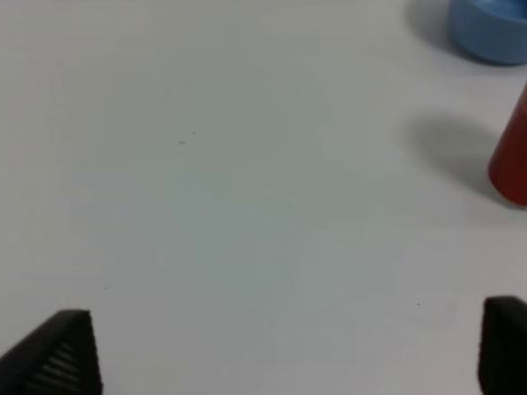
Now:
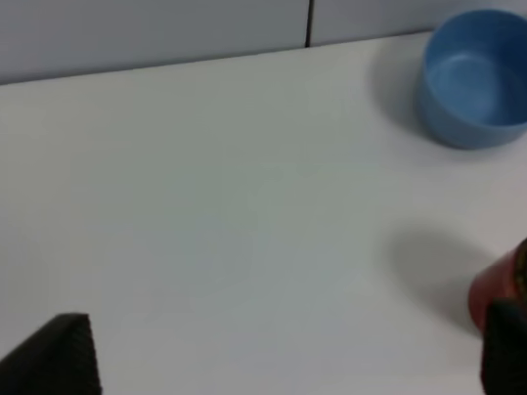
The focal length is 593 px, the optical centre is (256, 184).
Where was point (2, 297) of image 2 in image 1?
[45, 126]
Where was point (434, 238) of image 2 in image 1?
[459, 125]
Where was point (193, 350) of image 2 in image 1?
[215, 182]
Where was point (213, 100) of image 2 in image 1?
[261, 15]
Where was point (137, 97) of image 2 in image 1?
[193, 7]
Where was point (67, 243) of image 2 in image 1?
[112, 96]
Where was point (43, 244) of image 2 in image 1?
[90, 94]
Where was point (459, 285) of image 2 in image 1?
[481, 161]
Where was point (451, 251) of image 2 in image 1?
[475, 136]
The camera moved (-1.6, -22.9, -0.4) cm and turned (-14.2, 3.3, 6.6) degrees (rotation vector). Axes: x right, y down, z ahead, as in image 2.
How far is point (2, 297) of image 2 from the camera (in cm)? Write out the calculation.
Match in image 1: (45, 126)
Lens distortion: small
With the camera's turn undone = (45, 126) rotated by (14.2, -3.3, -6.6) degrees = (-21, -3)
Shift in y = -3 − 297 = -300 px
Pixels from centre = -3 − 184 = -187 px
Depth = (focal length × move down − pixels from centre × move ahead) ÷ shift = (593 × (-22.9) − (-187) × (-0.4)) ÷ (-300) = (-13579.7 − 74.8) ÷ (-300) = -13654.5 ÷ (-300) = 45.5 cm
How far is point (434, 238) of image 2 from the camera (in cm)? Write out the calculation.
Match in image 1: (459, 125)
Lens distortion: small
With the camera's turn undone = (459, 125) rotated by (14.2, -3.3, -6.6) degrees = (416, -50)
Shift in y = -50 − 238 = -288 px
Pixels from centre = -50 − 184 = -234 px
Depth = (focal length × move down − pixels from centre × move ahead) ÷ shift = (593 × (-22.9) − (-234) × (-0.4)) ÷ (-288) = (-13579.7 − 93.6) ÷ (-288) = -13673.3 ÷ (-288) = 47.5 cm
